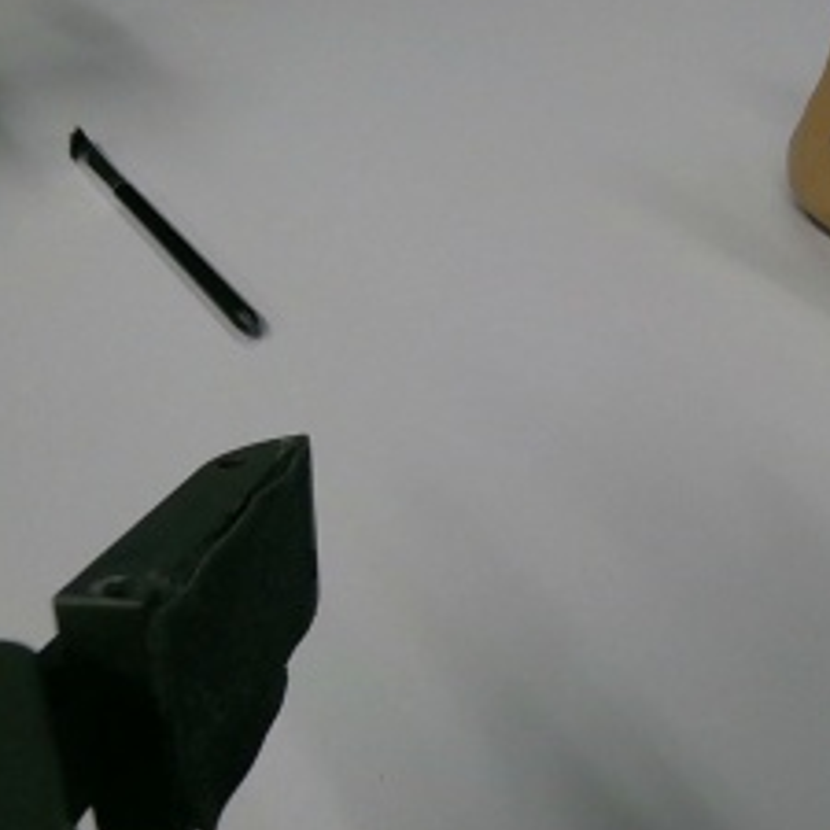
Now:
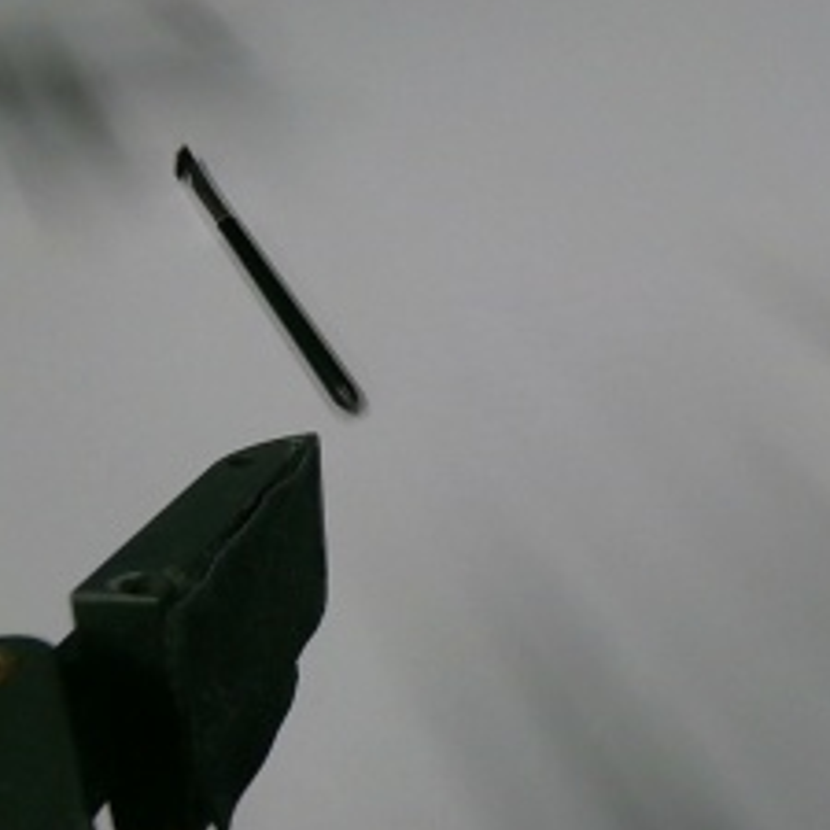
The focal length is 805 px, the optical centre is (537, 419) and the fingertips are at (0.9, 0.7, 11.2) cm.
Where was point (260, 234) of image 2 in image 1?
[155, 196]
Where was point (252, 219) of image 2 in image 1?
[147, 184]
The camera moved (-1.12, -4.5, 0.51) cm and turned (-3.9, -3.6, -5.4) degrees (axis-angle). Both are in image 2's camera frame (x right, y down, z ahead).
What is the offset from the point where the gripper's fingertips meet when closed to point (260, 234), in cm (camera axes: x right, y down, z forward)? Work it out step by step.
In image 1: (155, 196)
Lens distortion: small
Without the rotation = (155, 196) rotated by (3.9, 3.6, 5.4) degrees = (232, 110)
Disparity in y = 110 - 234 = -124 px
Pixels from centre = 110 - 419 = -309 px
Depth = (focal length · move down - pixels from centre · move ahead) / disparity = (805 · (-4.5) - (-309) · 0.51) / (-124) = (-3622.5 - (-157.59)) / (-124) = -3464.91 / (-124) = 27.9 cm
Right of the camera = (x - centre x) · depth / focal length = (260 - 537) · 27.9 / 805 = -9.6 cm
Down from the camera = (y - centre y) · depth / focal length = (234 - 419) · 27.9 / 805 = -6.4 cm
Offset = (right, down, depth) - fingertips = (-9.6, -6.4, 27.9) - (0.9, 0.7, 11.2) = (-10.5, -7.1, 16.7) cm
Would closing now pinch that exact spot? no
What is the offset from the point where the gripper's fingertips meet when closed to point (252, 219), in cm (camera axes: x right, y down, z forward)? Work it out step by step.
In image 1: (147, 184)
Lens distortion: small
Without the rotation = (147, 184) rotated by (3.9, 3.6, 5.4) degrees = (225, 97)
Disparity in y = 97 - 219 = -122 px
Pixels from centre = 97 - 419 = -322 px
Depth = (focal length · move down - pixels from centre · move ahead) / disparity = (805 · (-4.5) - (-322) · 0.51) / (-122) = (-3622.5 - (-164.22)) / (-122) = -3458.28 / (-122) = 28.3 cm
Right of the camera = (x - centre x) · depth / focal length = (252 - 537) · 28.3 / 805 = -10.0 cm
Down from the camera = (y - centre y) · depth / focal length = (219 - 419) · 28.3 / 805 = -7.0 cm
Offset = (right, down, depth) - fingertips = (-10.0, -7.0, 28.3) - (0.9, 0.7, 11.2) = (-10.9, -7.7, 17.1) cm
Would closing now pinch that exact spot? no
